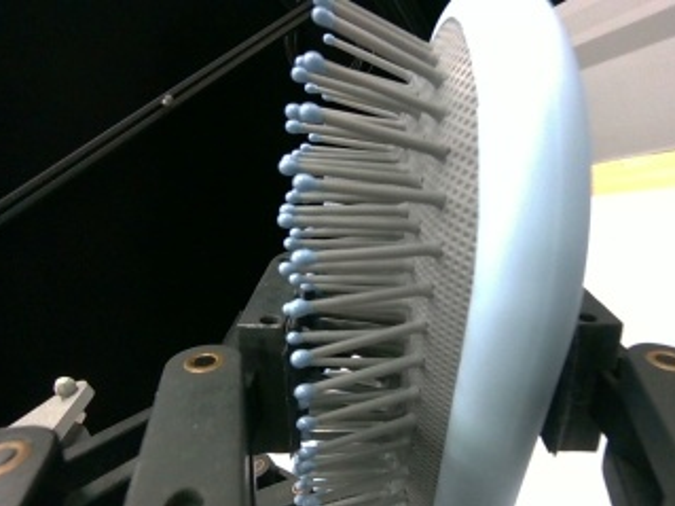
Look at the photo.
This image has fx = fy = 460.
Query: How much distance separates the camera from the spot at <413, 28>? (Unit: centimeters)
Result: 131.5 centimeters.
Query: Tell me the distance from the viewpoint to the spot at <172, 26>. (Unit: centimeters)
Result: 112.4 centimeters.
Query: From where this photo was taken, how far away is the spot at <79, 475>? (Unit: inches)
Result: 2.6 inches.
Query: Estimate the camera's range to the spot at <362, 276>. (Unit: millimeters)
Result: 80 millimeters.
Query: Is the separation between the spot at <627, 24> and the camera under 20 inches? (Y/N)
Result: N.
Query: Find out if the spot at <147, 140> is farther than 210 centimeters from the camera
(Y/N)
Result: N.
